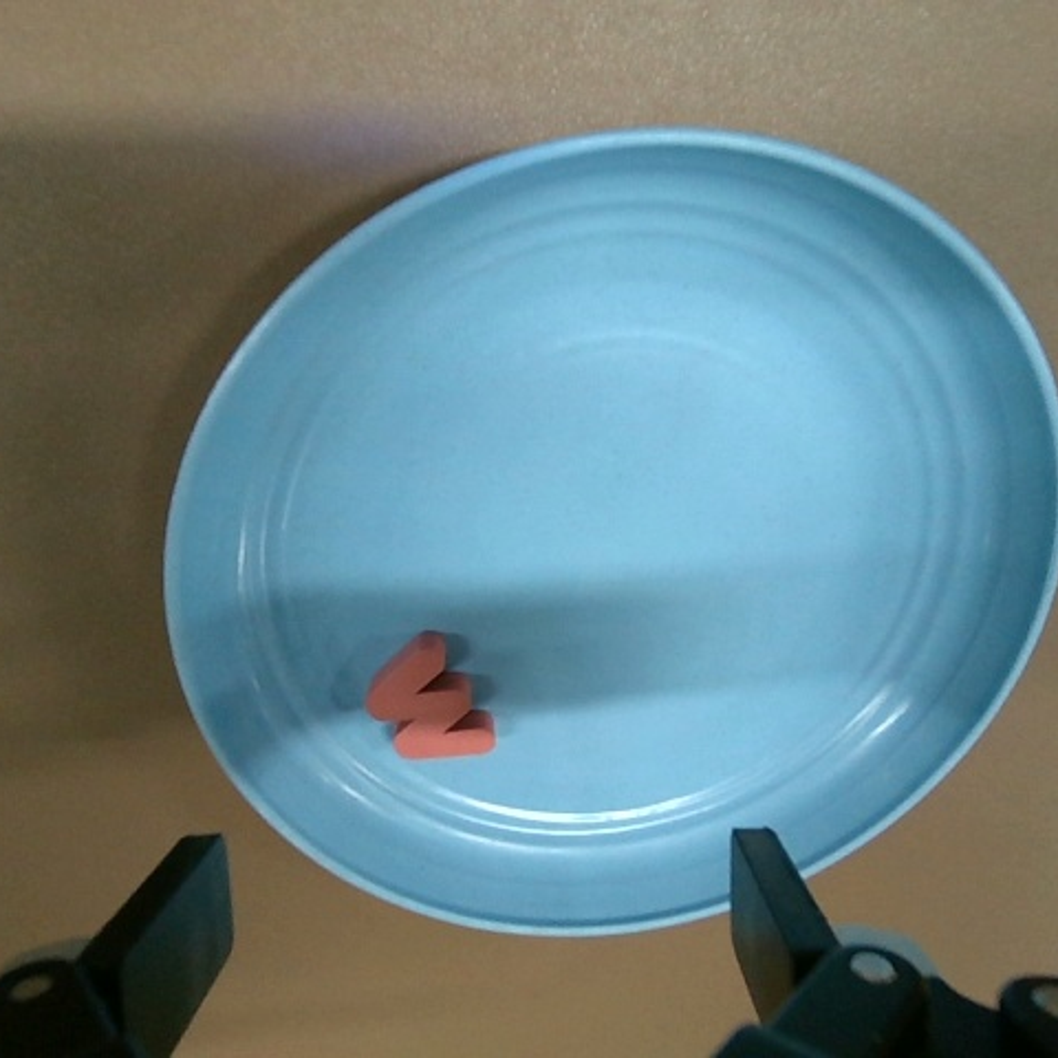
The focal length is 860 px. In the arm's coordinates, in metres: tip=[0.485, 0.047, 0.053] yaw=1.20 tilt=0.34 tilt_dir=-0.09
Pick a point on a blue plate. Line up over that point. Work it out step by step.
Blue plate: pixel (887, 441)
Going straight down, the gripper lands at: (470, 691)
Error right in the picture ≈ 0.097 m
Error up in the picture ≈ 0.059 m
Picture right, in the arm's axes = (cos(yaw), sin(yaw)) = (cos(1.20), sin(1.20)) = (0.362, 0.932)
Picture up, in the arm's axes = (-sin(yaw), cos(yaw)) = (-0.932, 0.362)
Move = error right × picture right + error up × picture up = 0.097 × (0.362, 0.932) + 0.059 × (-0.932, 0.362) = (-0.020, 0.112) m
Target = tip + move = (0.485, 0.047) + (-0.020, 0.112) = (0.465, 0.159) m
Distance to move = √((-0.020)² + 0.112²) = 0.114 m
Already lined up (within 0.02 m)? 0.114 ≥ 0.02, so no
